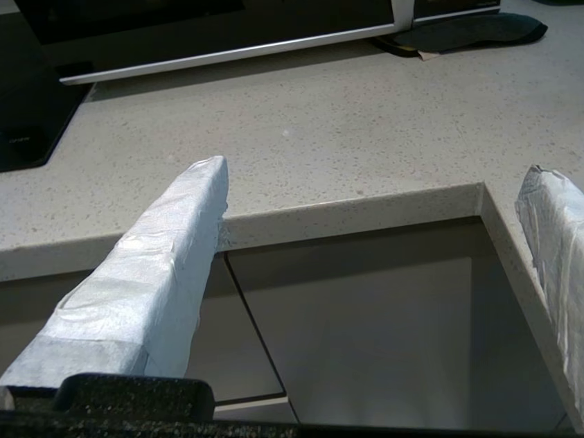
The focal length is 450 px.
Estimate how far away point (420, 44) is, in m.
0.480
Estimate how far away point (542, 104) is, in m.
0.395
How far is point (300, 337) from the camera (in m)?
0.480
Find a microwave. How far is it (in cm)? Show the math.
Position in the image: (137, 12)
Opposite edges: (24, 16), (449, 16)
Apparent size = 449 − 24 = 425 px
Physical size ≈ 42.8 cm
Depth = focal length × physical size ÷ apparent size = 450 × 42.8 ÷ 425 = 45.3 cm
